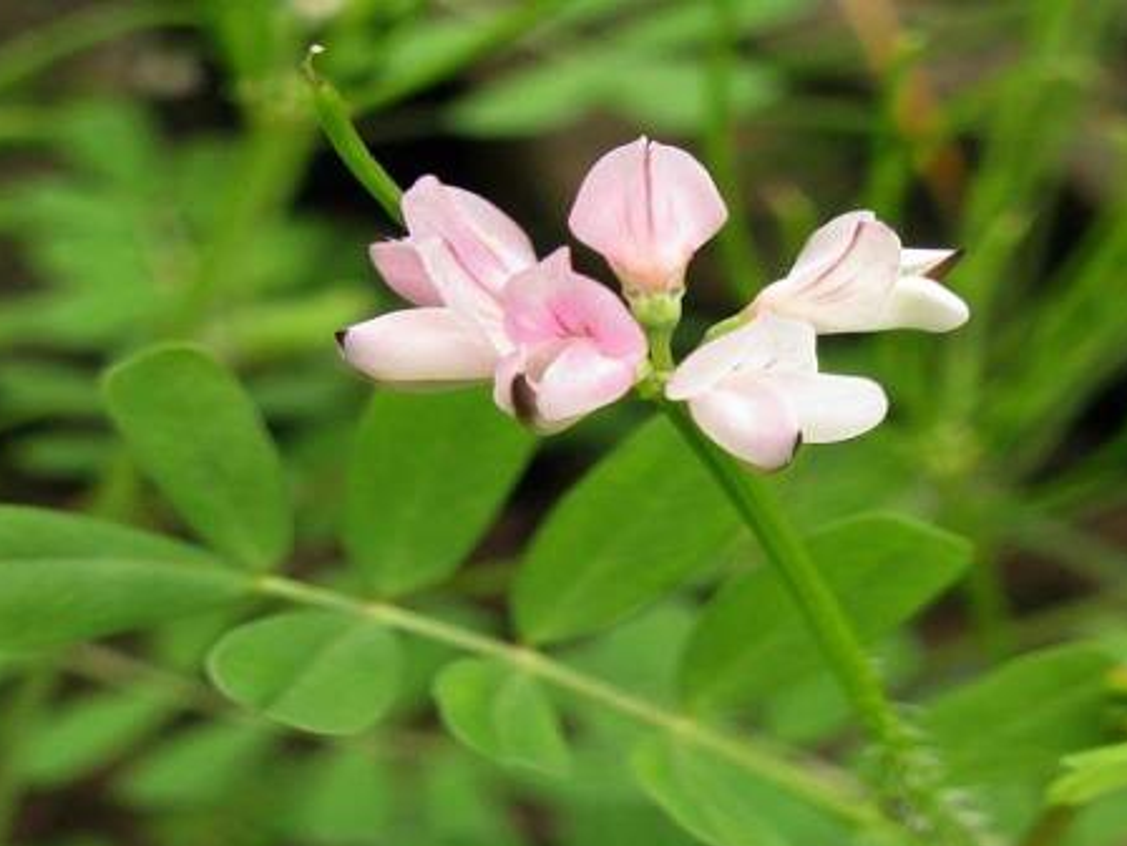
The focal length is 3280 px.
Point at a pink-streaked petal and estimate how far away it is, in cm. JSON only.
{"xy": [418, 348], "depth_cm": 13.9}
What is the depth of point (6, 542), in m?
0.16
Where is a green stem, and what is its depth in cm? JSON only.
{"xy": [594, 693], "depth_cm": 17.1}
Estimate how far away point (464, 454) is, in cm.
16.6
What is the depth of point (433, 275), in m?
0.14
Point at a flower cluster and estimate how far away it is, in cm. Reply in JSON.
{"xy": [605, 341], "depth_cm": 13.6}
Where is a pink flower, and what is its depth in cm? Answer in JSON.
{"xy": [773, 394], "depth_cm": 13.6}
